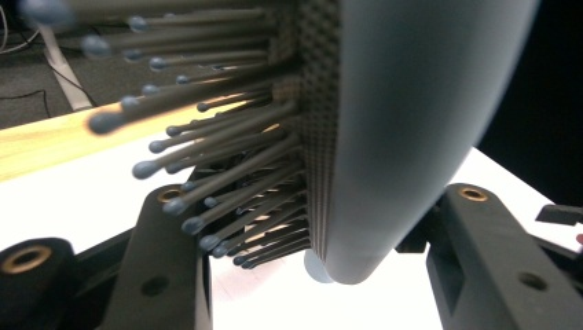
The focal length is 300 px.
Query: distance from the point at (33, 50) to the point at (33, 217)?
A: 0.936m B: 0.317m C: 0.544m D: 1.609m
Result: D
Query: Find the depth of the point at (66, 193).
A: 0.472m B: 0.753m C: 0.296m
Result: C
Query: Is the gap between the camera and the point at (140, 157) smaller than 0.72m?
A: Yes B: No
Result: A
